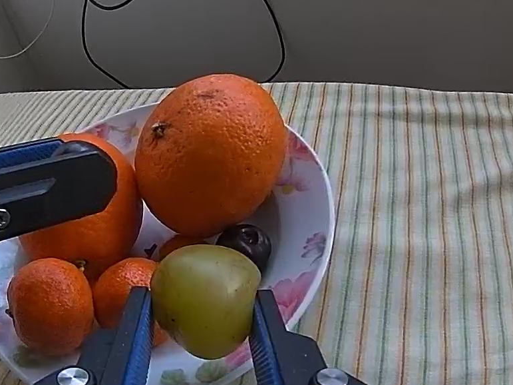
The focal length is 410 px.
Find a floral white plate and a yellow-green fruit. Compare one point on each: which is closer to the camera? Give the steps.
Floral white plate: pixel (317, 203), depth ~ 16.9 cm
Yellow-green fruit: pixel (205, 299), depth ~ 10.4 cm
Depths: 10.4 < 16.9
Answer: yellow-green fruit
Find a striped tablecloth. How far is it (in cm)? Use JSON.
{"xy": [492, 275], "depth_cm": 15.2}
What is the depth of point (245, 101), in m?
0.16
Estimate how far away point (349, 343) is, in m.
0.15
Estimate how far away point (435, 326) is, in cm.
14.7
